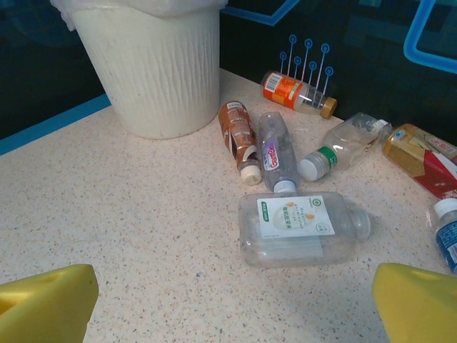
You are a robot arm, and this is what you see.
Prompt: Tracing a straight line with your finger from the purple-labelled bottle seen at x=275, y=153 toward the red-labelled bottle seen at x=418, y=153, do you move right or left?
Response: Right

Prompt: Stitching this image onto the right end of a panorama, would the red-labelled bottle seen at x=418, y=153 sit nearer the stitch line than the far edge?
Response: No

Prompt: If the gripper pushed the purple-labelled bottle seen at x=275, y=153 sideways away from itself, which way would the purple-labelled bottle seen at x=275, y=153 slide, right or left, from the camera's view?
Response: Right

